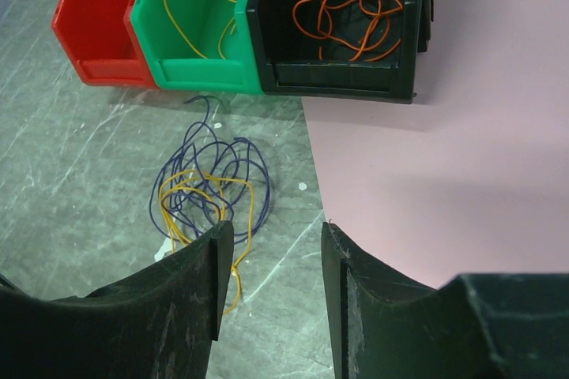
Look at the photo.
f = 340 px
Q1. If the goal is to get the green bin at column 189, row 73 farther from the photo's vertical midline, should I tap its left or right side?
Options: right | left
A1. right

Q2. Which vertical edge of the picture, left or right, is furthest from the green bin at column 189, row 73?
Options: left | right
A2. right

